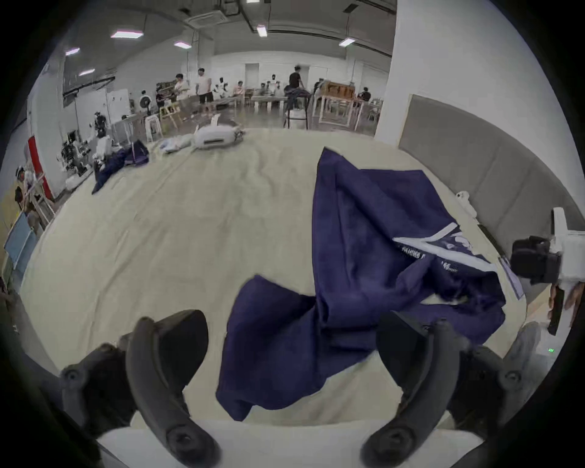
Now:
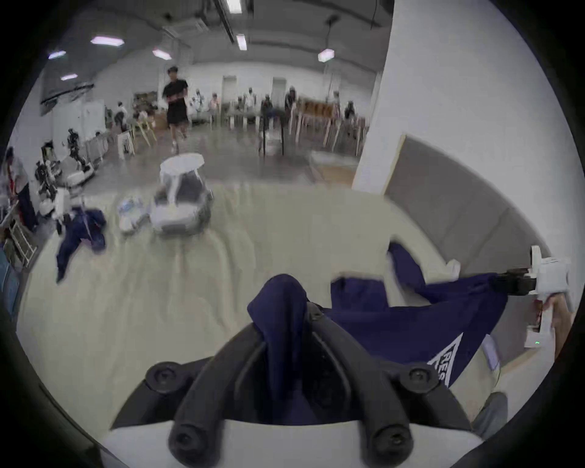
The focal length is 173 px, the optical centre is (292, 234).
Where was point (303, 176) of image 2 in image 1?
hidden
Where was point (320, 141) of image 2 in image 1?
[344, 122]
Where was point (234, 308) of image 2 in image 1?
[261, 176]
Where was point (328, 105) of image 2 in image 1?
[350, 87]
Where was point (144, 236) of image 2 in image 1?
[186, 151]
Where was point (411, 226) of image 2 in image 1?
[423, 169]
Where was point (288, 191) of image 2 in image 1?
[311, 134]
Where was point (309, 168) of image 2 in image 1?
hidden
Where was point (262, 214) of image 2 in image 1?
[288, 141]
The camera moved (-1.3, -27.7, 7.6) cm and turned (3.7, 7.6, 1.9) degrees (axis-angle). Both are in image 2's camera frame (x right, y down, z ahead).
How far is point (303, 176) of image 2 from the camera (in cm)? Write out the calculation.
In image 1: hidden, so can't triangulate
Depth ≈ 221.8 cm
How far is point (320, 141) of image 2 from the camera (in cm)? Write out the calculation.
In image 1: (344, 122)
Lens distortion: too large to triangulate
Depth ≈ 416.9 cm
